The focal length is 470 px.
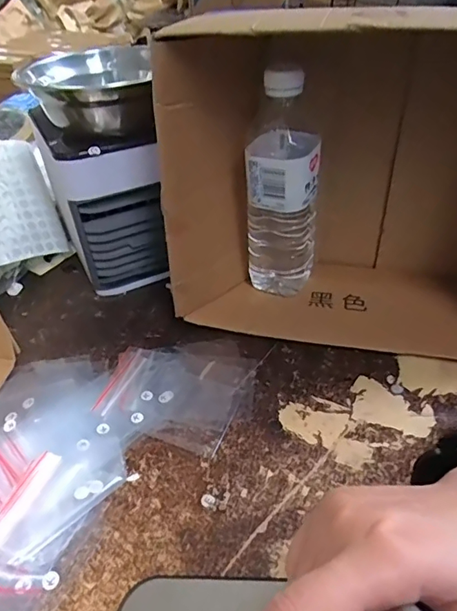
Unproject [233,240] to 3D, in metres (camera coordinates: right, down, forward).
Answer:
(0.005, -0.066, 0.470)

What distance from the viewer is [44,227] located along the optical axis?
53.7 centimetres

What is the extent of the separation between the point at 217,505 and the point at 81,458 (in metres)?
0.110

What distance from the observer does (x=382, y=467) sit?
34.7cm

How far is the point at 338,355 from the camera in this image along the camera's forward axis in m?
0.433

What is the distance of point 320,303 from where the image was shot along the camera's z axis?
0.479 m

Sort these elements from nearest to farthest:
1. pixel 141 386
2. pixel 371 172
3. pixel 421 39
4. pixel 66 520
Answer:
pixel 421 39 < pixel 66 520 < pixel 141 386 < pixel 371 172

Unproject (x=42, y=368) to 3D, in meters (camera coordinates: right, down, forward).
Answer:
(-0.173, 0.058, 0.433)

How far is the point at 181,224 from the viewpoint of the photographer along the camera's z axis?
40.5 centimetres

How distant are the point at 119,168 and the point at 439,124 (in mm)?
302

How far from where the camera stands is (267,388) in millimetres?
408

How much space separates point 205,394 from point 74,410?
111mm

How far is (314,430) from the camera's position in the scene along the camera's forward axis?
37.4cm

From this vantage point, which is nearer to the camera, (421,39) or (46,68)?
(421,39)

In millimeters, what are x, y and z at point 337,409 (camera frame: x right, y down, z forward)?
(90, 86, 387)

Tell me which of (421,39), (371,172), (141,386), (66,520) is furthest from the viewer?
(371,172)

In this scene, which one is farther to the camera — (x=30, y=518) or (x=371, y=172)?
(x=371, y=172)

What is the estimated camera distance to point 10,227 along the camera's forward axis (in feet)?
1.697

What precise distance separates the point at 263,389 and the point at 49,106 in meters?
0.316

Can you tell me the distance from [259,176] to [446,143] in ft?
0.597

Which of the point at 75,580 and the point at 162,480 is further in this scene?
the point at 162,480

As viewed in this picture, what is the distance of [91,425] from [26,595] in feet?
0.402

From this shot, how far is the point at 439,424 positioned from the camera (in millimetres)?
371
